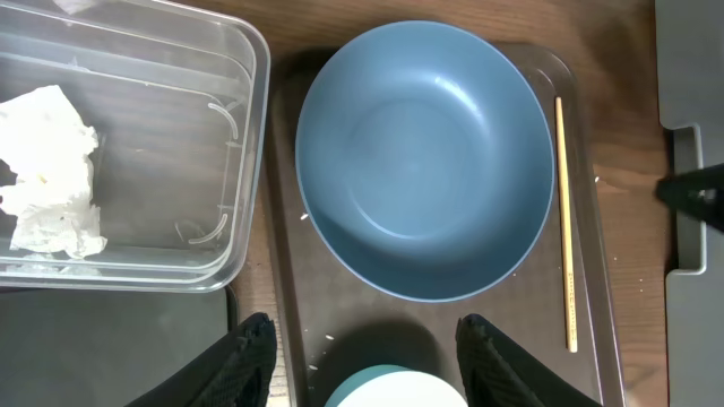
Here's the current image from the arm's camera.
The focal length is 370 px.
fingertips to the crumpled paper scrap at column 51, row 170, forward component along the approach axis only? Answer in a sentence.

The remaining forward travel before the fingers are even with the crumpled paper scrap at column 51, row 170 is 0.129 m.

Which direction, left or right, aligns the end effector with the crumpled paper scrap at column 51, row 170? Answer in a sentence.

The crumpled paper scrap at column 51, row 170 is positioned to the gripper's left.

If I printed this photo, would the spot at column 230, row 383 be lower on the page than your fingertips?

Yes.

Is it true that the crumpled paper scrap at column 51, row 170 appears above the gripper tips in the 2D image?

Yes.

